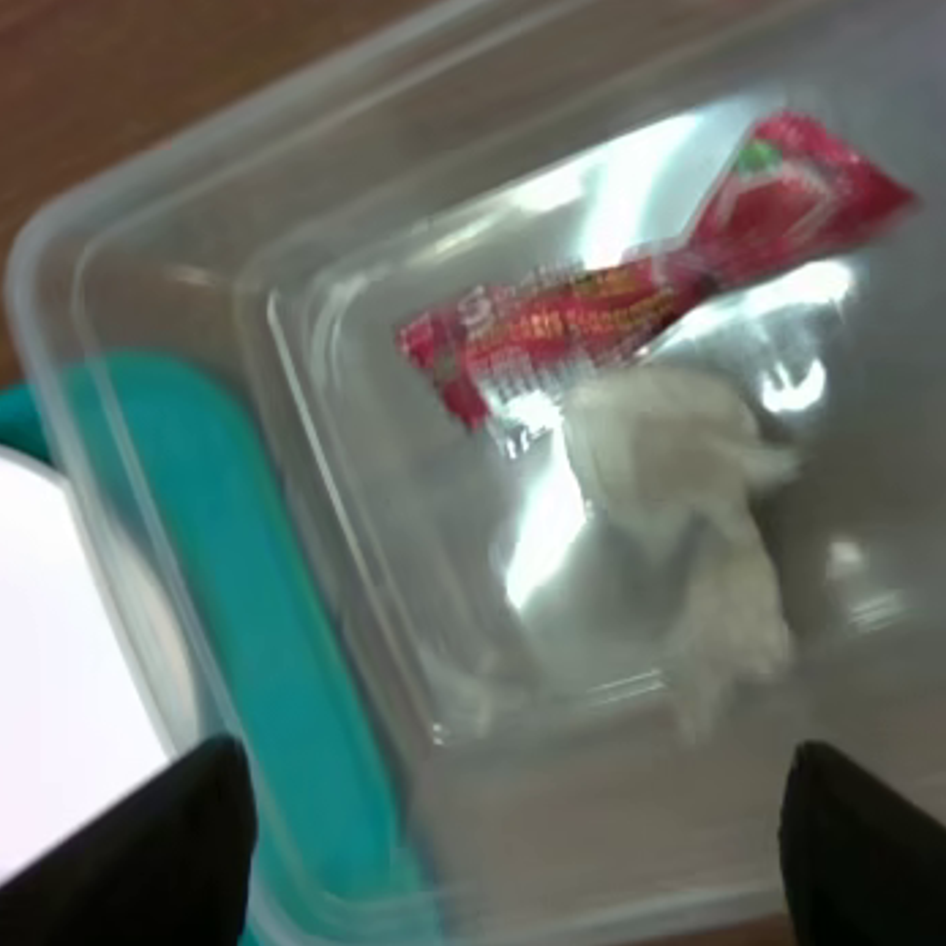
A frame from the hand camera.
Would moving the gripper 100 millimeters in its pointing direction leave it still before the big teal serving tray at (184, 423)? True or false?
True.
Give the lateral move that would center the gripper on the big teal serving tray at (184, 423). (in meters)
0.090 to the left
